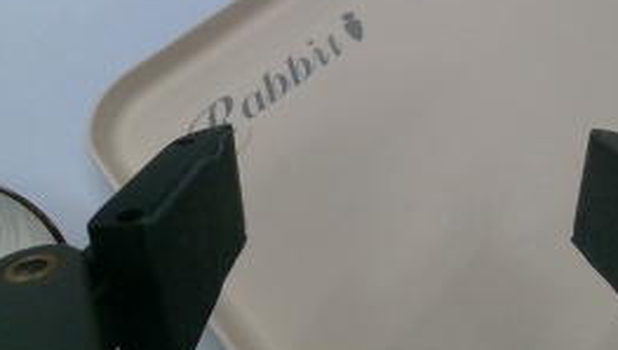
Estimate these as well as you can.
In the real scene, the beige tray at x=487, y=34 and pixel x=551, y=214 are separated by 9 cm, point to point.
Between pixel x=139, y=158 and pixel x=489, y=88, the distance is 15 cm.
From the lens, pixel x=45, y=285 is about 7 cm away.
The straight-line distance between pixel x=90, y=130 and pixel x=45, y=285 is 17 cm.
The actual distance between pixel x=348, y=55 and pixel x=231, y=337 is close to 13 cm.
The camera depth at the beige tray at x=487, y=34 is 22 cm.
Pixel x=551, y=214 has a depth from the camera of 17 cm.
